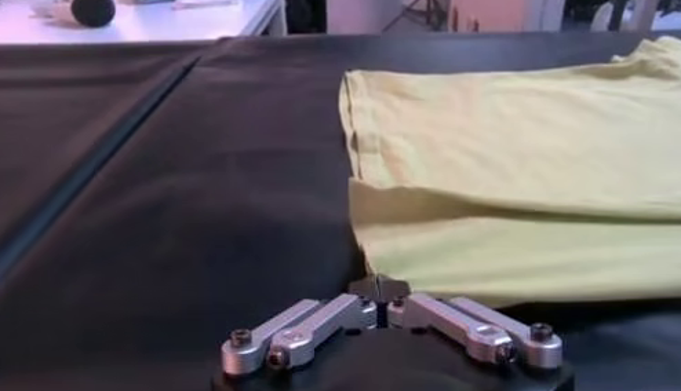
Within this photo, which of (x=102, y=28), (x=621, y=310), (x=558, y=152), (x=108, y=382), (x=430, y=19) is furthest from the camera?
(x=430, y=19)

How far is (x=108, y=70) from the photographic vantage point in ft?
1.865

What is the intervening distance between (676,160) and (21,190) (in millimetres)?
511

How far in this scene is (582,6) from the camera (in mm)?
3457

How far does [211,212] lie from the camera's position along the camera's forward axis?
325mm

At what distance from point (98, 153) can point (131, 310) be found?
0.201 meters

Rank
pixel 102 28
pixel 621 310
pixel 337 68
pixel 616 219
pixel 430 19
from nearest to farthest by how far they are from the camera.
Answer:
1. pixel 621 310
2. pixel 616 219
3. pixel 337 68
4. pixel 102 28
5. pixel 430 19

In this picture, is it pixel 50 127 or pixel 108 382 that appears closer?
pixel 108 382

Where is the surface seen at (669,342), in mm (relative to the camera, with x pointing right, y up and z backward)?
(162, -72, -218)

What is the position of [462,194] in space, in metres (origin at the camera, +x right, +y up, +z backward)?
(0.080, 0.001, -0.293)

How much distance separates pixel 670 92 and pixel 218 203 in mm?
446

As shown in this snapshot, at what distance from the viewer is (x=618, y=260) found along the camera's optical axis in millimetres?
268

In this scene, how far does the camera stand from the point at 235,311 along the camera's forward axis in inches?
9.88

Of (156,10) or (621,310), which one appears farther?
(156,10)

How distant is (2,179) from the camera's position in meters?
0.372

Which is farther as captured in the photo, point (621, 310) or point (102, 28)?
point (102, 28)

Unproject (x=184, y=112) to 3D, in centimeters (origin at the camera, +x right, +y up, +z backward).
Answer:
(-15.7, 8.4, -46.1)

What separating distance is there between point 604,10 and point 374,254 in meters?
3.206

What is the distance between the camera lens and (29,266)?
0.941 feet

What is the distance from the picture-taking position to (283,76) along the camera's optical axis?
0.526m

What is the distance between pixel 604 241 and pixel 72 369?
30.4 cm

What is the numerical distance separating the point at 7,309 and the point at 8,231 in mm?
82

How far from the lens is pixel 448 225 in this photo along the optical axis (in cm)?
28.8
